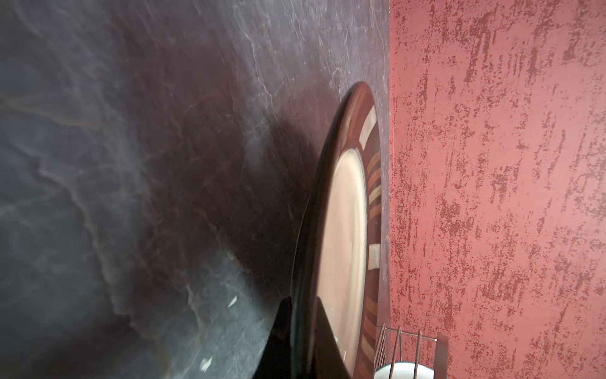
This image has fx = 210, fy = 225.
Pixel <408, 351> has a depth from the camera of 60.1 cm.
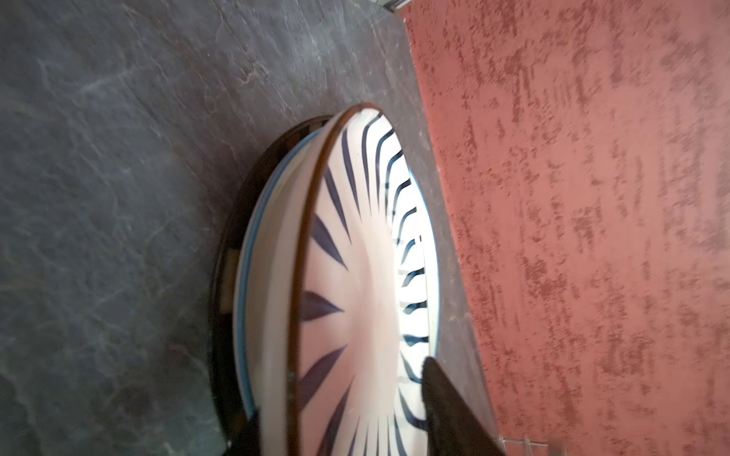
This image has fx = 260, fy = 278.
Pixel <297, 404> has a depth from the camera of 6.2 cm.
